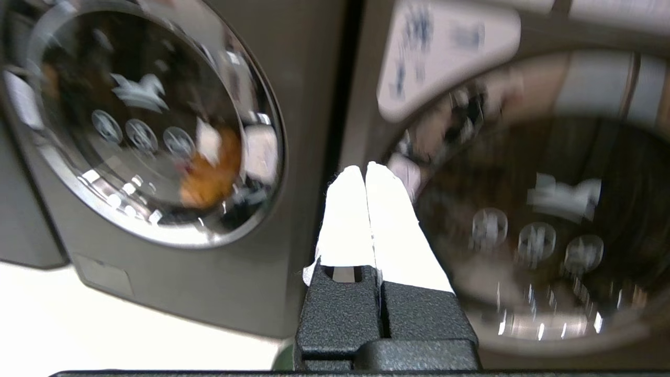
### Please tell me the depth of the spot at column 646, row 144 as seen from the camera.
I'd estimate 46.4 cm.

### distance from camera to the spot at column 519, row 293?
The camera is 65.8 cm from the spot at column 519, row 293.

### what depth is the spot at column 580, row 213 at
I'd estimate 53.7 cm.

